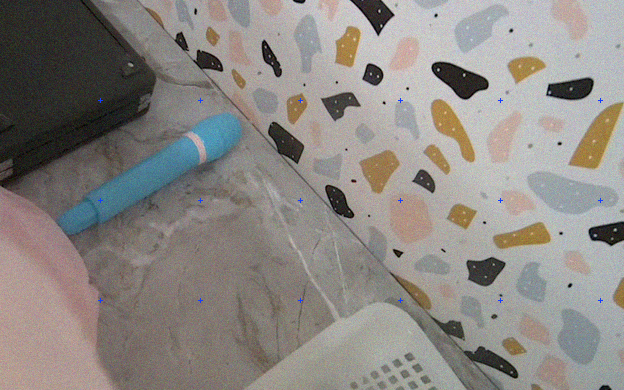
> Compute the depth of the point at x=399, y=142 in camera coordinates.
52.9 cm
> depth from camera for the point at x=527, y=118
45.8 cm
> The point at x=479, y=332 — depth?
57.9 cm
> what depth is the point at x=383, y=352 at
42.9 cm
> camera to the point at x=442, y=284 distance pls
57.9 cm
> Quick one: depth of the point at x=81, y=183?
43.6 cm
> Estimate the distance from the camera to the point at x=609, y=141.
43.7 cm
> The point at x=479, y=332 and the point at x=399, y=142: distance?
23.0 cm
